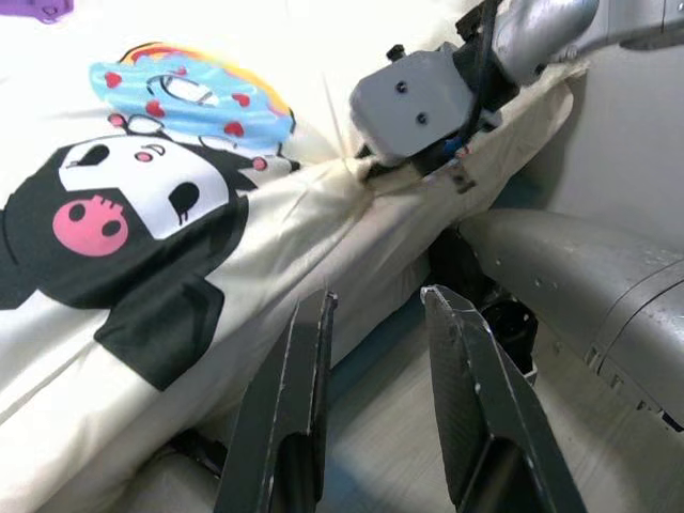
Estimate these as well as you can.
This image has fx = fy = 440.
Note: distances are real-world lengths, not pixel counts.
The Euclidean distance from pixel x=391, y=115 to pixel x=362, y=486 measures 556 millimeters.
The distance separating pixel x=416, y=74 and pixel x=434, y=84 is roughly 11 millimeters.
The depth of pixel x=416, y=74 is 225 millimeters.
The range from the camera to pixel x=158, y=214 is 259 millimeters.
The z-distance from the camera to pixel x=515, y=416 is 69 millimeters.
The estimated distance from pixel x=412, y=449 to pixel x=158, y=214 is 542 millimeters.
